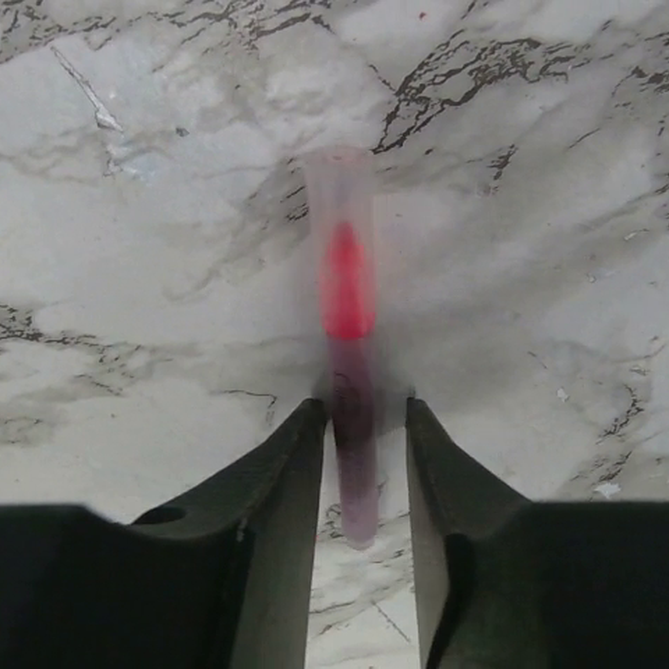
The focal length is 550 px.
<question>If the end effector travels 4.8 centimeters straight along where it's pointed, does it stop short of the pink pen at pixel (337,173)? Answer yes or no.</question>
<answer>No.</answer>
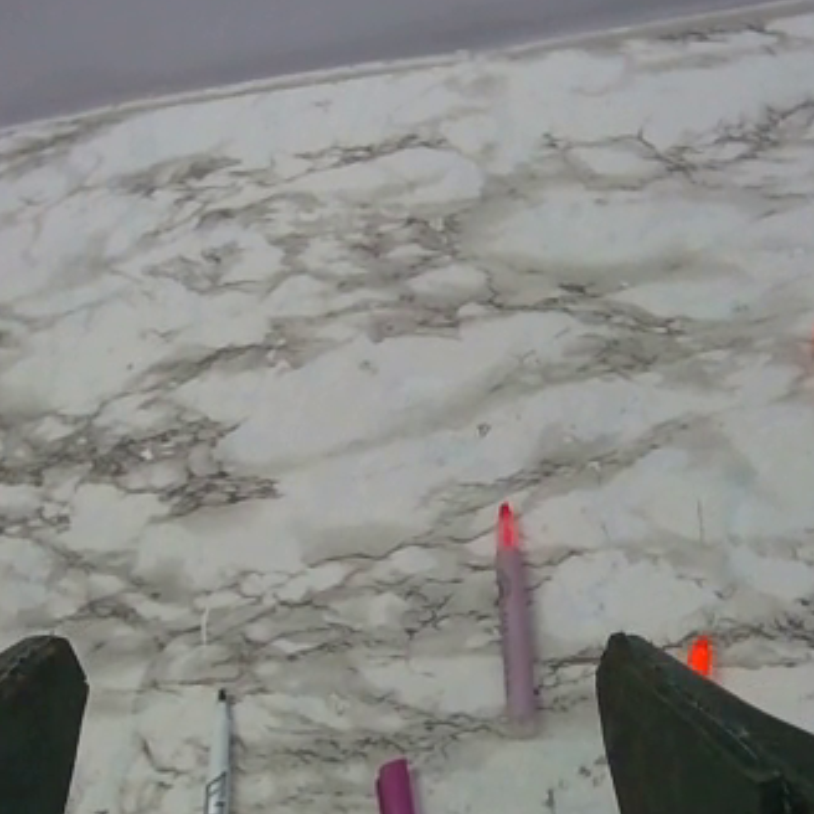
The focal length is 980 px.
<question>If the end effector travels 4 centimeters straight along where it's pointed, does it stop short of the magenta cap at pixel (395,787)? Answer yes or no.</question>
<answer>Yes.</answer>
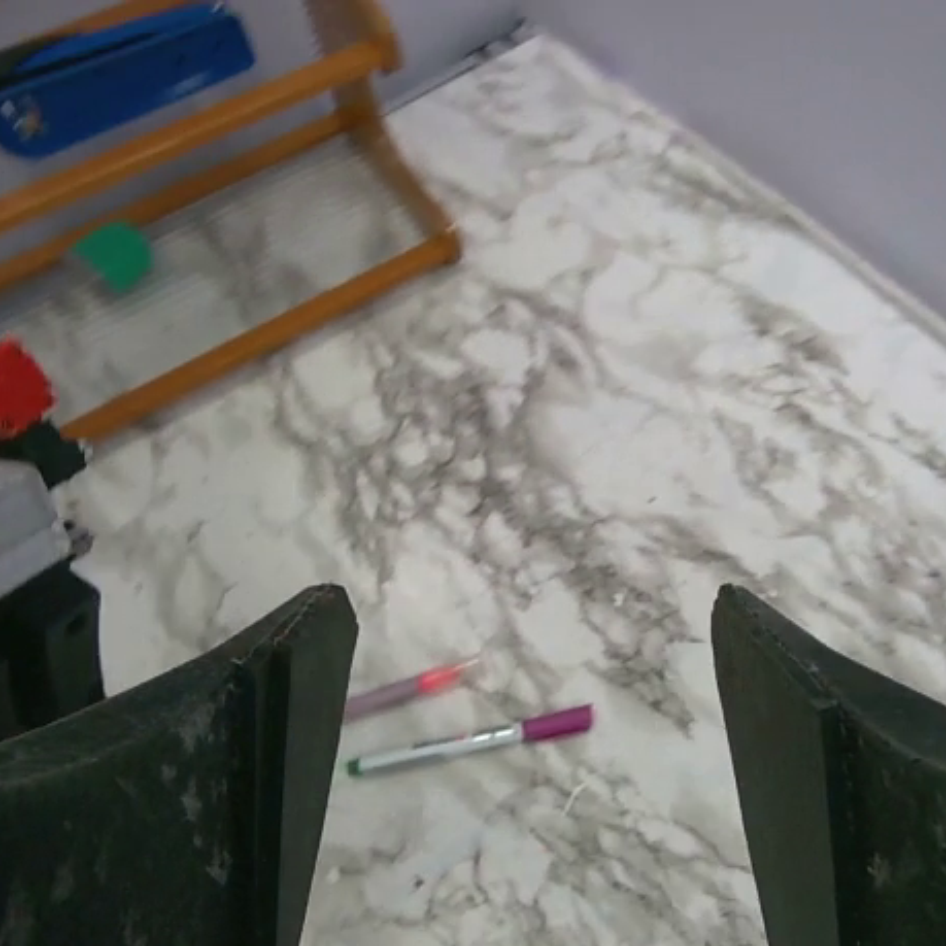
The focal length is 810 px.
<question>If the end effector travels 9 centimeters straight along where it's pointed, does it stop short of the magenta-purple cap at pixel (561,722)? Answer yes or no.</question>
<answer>Yes.</answer>
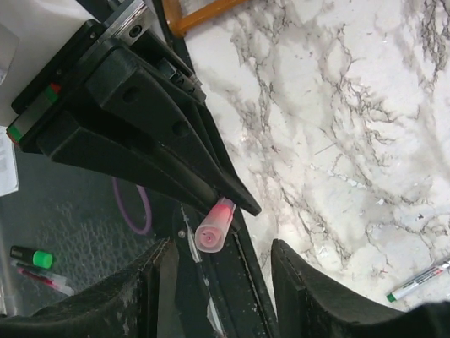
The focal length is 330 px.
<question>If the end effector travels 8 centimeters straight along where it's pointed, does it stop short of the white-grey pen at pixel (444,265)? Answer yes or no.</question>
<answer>Yes.</answer>
